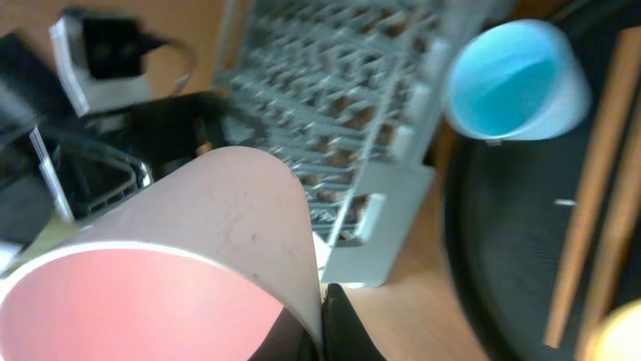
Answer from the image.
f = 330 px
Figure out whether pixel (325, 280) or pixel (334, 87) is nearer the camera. pixel (325, 280)
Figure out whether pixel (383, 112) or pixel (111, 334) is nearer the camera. pixel (111, 334)
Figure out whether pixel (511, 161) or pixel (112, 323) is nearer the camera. pixel (112, 323)
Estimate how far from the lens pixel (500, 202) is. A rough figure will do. 294 millimeters
